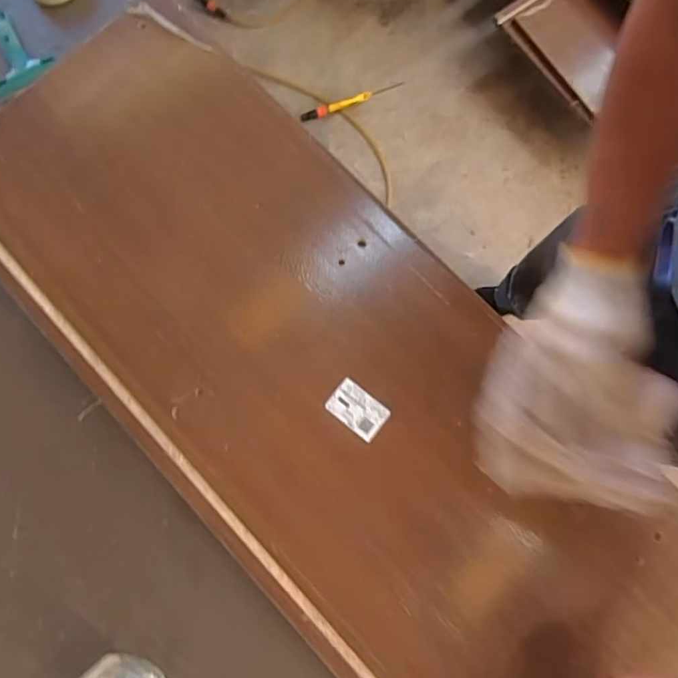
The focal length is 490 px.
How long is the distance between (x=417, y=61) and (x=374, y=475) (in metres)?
1.25

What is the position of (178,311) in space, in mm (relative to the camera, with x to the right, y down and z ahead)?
(-180, -30, 540)

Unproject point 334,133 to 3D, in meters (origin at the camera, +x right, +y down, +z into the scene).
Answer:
(-0.012, -0.566, 1.344)

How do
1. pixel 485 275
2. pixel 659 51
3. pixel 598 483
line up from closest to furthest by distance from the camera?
pixel 659 51 → pixel 598 483 → pixel 485 275

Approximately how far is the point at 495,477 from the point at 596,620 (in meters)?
0.18

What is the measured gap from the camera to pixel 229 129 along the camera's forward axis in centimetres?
57.0

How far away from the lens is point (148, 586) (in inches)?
23.14

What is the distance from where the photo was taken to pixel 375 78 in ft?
4.42

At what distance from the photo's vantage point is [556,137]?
1.36 m

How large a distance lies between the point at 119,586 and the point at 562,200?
4.354 ft

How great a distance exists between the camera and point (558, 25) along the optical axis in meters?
1.21

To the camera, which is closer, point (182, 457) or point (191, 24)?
point (182, 457)

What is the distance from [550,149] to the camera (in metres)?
1.36

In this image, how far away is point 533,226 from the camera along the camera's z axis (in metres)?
1.31

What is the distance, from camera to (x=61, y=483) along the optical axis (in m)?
0.61

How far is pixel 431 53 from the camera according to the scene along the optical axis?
4.480 ft

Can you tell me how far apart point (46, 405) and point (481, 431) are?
1.770 ft

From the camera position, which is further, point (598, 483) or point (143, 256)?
point (143, 256)

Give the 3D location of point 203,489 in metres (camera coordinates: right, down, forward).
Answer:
(-0.143, 0.159, 0.513)

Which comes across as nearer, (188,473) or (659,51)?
(659,51)

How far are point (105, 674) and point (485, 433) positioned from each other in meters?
0.50

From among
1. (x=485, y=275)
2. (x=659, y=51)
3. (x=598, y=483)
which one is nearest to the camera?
(x=659, y=51)

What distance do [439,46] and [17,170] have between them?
1221mm
